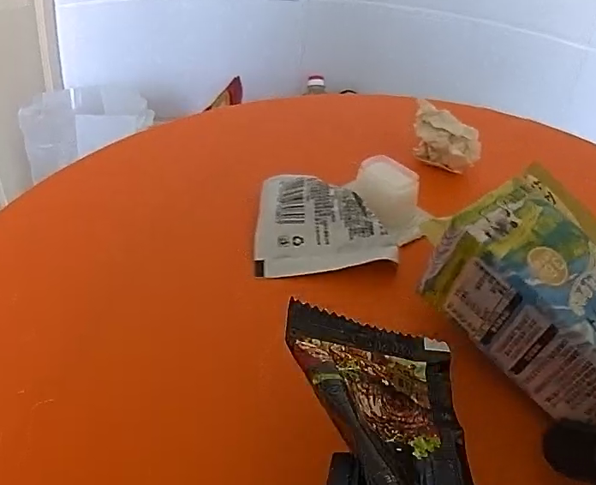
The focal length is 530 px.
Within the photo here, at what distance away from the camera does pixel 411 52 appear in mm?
1016

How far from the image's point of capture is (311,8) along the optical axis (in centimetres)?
98.5

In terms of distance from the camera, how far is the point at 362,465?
0.333ft

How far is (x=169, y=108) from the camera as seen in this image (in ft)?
3.89

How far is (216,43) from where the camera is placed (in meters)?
1.06

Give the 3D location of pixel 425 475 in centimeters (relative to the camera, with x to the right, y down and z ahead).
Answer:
(2.5, 4.6, 9.7)

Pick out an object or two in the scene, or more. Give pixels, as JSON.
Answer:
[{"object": "white printed sachet", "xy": [319, 224]}, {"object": "carton", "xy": [558, 315]}, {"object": "small white tub", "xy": [387, 182]}, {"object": "dark snack wrapper", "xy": [378, 385]}, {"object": "crumpled paper ball", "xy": [444, 136]}, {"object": "orange table", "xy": [44, 385]}]

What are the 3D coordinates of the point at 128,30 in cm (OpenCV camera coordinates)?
(-37.9, -46.5, 106.0)

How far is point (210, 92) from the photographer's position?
114.4 centimetres

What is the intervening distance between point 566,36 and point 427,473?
1.07 metres

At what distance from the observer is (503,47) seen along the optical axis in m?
0.97

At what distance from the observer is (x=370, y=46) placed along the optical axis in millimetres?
1020
